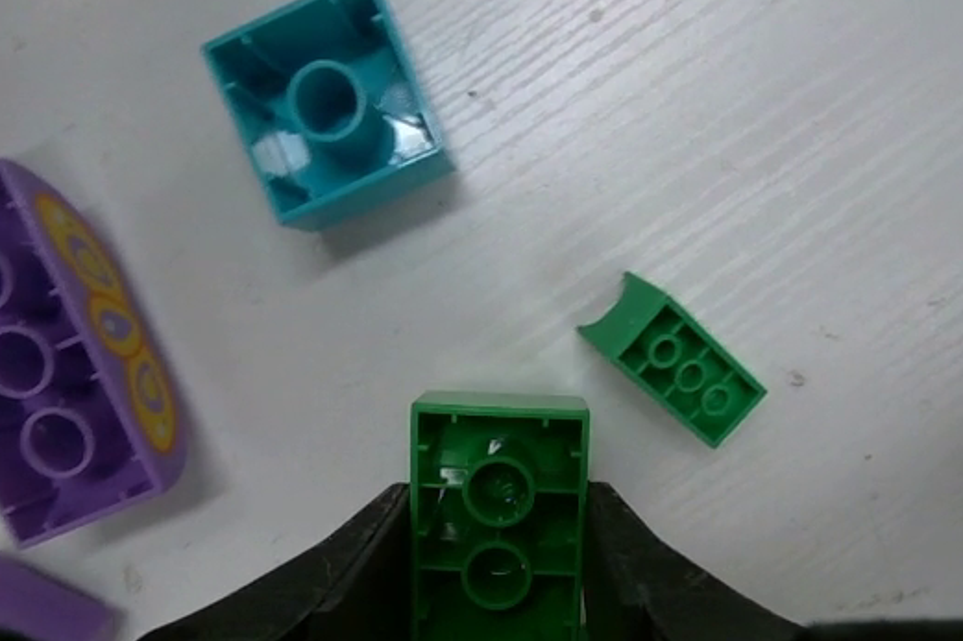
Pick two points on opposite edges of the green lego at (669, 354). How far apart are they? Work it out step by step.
Physical span ≈ 3.4 cm
Edge pixels: (614, 306), (744, 419)
Apparent span = √((744 − 614)² + (419 − 306)²) = 172 px
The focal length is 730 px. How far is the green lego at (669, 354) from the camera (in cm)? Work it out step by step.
Depth = focal length × physical span / apparent span = 730 × 3.4 / 172 = 14.4 cm
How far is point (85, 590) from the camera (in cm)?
15.9
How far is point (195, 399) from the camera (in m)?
0.151
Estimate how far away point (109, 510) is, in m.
0.132
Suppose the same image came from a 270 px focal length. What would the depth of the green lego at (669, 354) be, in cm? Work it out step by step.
Depth = focal length × physical span / apparent span = 270 × 3.4 / 172 = 5.3 cm
